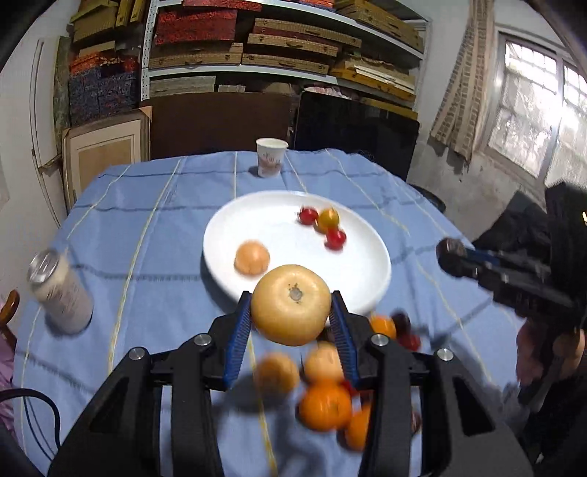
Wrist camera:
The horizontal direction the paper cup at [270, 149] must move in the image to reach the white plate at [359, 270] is right.
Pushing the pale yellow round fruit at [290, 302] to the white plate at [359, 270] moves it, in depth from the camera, farther
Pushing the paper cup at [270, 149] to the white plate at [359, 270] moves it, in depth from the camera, closer
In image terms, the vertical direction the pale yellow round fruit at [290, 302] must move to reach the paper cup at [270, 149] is up.
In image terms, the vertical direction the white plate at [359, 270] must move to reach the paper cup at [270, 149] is up.
